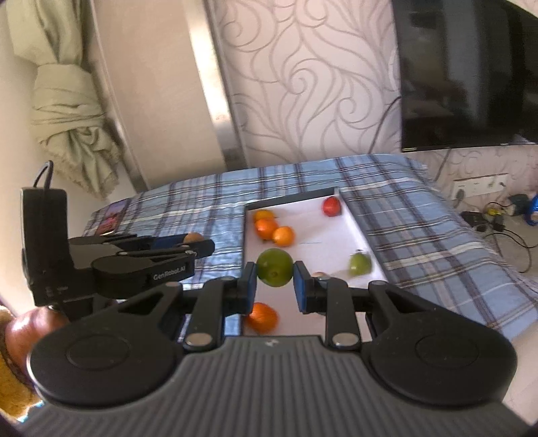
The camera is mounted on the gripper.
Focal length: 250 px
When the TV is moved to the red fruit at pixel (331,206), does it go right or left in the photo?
left
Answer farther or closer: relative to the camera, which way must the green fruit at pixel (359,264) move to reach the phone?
farther
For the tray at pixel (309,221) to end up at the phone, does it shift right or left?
left
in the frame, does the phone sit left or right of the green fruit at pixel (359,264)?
left
